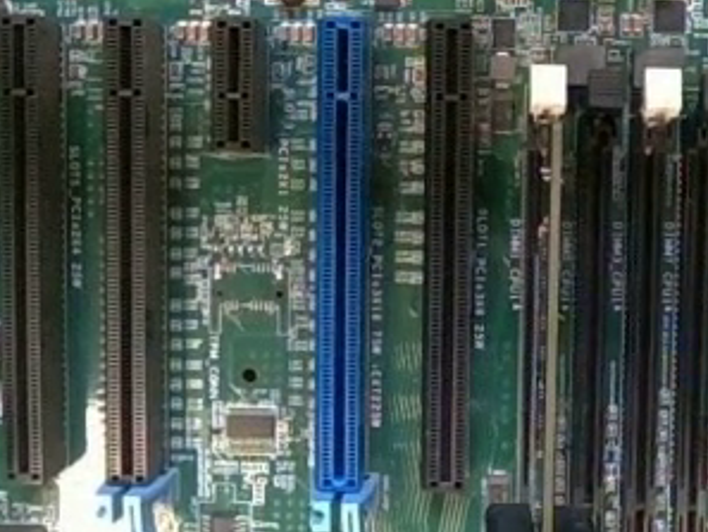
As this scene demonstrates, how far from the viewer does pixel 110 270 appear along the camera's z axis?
187 millimetres

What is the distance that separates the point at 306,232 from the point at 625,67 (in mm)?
71

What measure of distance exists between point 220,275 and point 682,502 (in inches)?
4.04

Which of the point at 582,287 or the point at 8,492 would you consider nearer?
the point at 582,287

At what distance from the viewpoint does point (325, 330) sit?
181 mm

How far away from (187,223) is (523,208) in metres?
0.07

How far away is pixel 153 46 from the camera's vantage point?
185 millimetres

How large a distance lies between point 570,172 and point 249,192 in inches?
2.51

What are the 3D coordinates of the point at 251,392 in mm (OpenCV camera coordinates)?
(-20, 25, 194)

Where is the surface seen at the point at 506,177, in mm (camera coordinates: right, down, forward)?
(30, -17, 183)

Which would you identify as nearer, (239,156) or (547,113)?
(547,113)

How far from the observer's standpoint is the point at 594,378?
0.18 metres

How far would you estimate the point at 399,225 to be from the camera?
7.36 inches

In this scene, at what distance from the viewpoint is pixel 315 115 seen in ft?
0.59

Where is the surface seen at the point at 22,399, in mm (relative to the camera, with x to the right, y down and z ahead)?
(-64, 26, 191)

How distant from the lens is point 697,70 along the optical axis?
0.18m

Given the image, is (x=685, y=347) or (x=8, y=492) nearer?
(x=685, y=347)

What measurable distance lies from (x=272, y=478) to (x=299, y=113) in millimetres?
74

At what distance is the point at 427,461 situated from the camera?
182 mm

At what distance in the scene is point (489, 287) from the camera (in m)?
0.18
